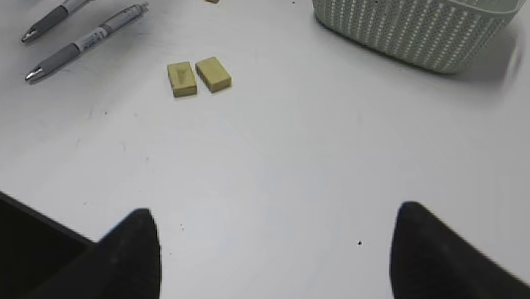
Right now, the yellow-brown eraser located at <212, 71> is 35.4 centimetres from the gripper tips.
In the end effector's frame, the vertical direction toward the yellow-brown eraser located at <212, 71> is down.
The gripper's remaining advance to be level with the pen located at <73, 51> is 35.6 centimetres.
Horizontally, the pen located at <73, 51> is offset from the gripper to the left.
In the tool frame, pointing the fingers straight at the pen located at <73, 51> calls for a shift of 18.5 centimetres to the left and 3.9 centimetres down.
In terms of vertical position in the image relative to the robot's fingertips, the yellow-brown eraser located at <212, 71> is further up.
